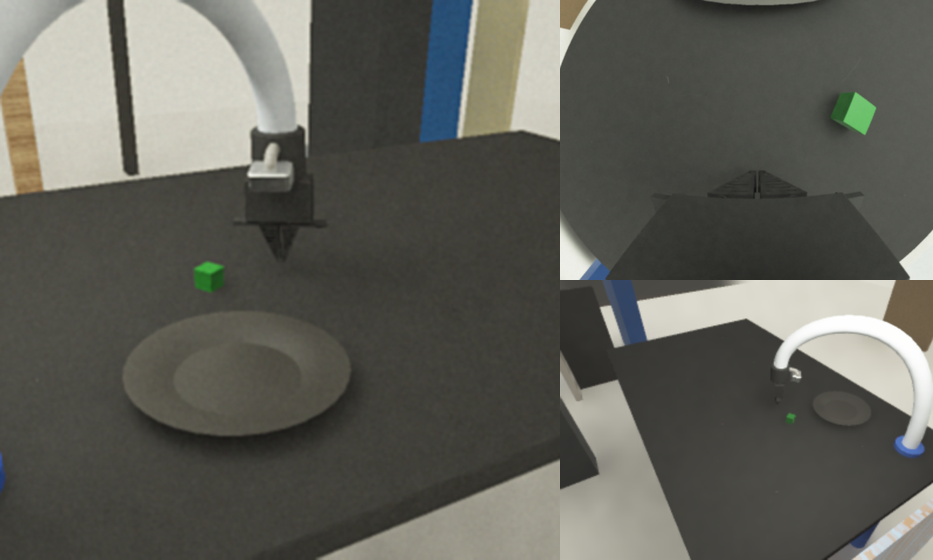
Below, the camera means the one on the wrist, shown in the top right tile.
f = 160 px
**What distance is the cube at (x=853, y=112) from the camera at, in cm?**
Approximately 10.5 cm.

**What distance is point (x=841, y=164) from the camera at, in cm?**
Approximately 14.4 cm.

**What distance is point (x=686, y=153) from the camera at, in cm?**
Approximately 15.6 cm.

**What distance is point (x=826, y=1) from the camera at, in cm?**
Approximately 10.4 cm.

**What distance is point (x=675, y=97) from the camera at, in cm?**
Approximately 14.3 cm.

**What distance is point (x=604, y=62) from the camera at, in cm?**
Approximately 14.0 cm.

